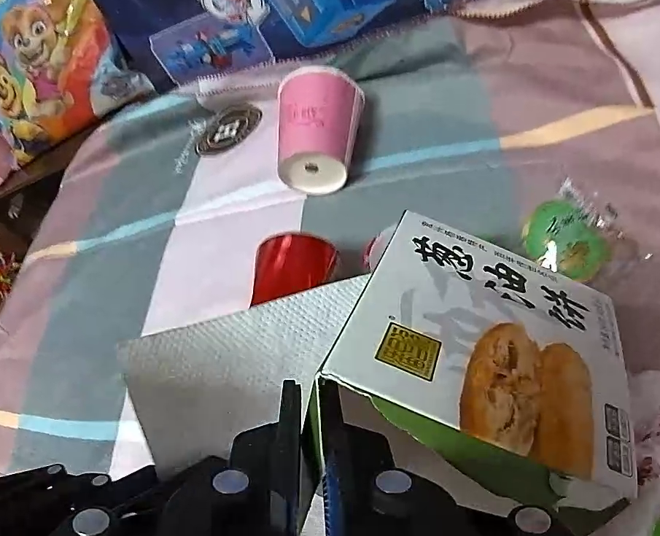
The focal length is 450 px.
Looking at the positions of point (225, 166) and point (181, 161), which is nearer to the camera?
point (225, 166)

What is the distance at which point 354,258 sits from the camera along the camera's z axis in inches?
11.89

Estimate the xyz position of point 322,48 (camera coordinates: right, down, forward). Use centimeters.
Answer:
(-0.5, -22.4, 42.0)

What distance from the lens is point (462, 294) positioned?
0.136 meters

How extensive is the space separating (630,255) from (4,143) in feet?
3.034

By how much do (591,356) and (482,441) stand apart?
5.8 cm

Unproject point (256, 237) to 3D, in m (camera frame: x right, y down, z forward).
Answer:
(-0.057, -0.024, 0.347)

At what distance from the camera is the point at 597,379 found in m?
0.122

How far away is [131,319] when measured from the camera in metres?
0.348

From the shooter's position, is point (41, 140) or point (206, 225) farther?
point (41, 140)

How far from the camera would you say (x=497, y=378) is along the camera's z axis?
114 millimetres

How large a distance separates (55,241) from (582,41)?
60.9 cm

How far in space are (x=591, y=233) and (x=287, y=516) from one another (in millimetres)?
225

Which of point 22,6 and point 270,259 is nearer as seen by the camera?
point 270,259

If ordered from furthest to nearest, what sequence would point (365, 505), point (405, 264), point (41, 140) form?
point (41, 140) → point (405, 264) → point (365, 505)

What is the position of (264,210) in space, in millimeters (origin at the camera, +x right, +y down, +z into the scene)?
(-53, -47, 363)

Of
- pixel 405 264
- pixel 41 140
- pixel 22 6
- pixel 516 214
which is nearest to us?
pixel 405 264

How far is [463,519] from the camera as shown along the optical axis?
6.4cm

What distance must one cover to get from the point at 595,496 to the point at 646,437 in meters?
0.105

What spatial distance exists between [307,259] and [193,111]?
12.41 inches

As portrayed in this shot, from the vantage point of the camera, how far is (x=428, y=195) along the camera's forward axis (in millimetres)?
312

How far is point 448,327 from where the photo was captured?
125mm

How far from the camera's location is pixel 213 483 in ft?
0.241
